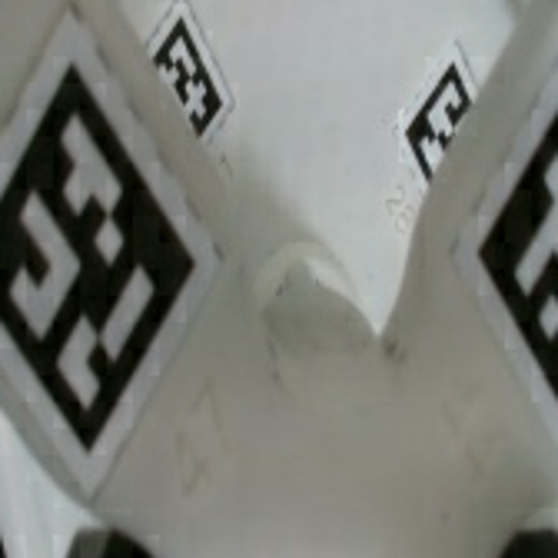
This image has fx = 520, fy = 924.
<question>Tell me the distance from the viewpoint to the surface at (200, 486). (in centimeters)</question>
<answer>~6.7 cm.</answer>
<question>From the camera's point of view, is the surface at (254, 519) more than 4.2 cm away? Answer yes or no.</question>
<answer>Yes.</answer>
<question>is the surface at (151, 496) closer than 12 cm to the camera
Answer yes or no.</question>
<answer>Yes.</answer>
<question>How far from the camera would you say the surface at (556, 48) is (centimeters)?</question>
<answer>~6.0 cm.</answer>
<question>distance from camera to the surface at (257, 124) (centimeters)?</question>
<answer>~16.4 cm.</answer>
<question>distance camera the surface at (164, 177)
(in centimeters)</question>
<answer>~6.2 cm.</answer>
